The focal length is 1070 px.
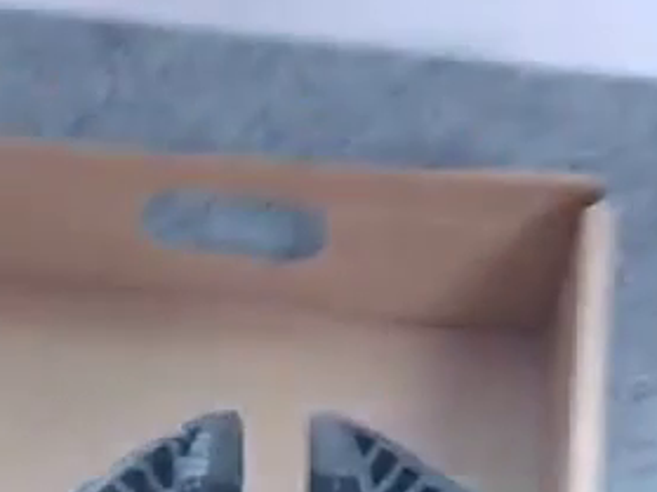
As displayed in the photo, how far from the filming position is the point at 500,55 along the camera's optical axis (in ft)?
1.096

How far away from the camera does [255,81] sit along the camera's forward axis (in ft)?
1.142

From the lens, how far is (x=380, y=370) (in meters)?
0.291

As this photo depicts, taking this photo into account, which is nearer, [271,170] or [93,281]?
[271,170]

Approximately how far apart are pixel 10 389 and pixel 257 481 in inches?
3.03

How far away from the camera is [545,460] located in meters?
0.268

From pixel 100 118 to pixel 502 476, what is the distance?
0.567 ft

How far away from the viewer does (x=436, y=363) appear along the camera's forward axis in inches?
11.40

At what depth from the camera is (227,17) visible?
35.2 centimetres

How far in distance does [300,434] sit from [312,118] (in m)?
0.104

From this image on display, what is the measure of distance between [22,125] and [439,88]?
0.136 metres

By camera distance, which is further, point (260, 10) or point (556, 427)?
point (260, 10)

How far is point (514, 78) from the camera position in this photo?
0.335 m

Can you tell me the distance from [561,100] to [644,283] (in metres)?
0.067

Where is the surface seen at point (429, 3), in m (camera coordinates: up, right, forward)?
(0.073, 0.030, 0.319)

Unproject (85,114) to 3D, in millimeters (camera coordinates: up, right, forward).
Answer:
(43, -79, 351)

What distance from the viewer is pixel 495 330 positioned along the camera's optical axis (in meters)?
0.291

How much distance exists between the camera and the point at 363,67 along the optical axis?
345 millimetres

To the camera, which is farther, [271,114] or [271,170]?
[271,114]

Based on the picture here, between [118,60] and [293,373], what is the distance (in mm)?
132

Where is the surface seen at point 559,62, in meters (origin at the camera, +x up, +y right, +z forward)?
(0.057, 0.072, 0.331)
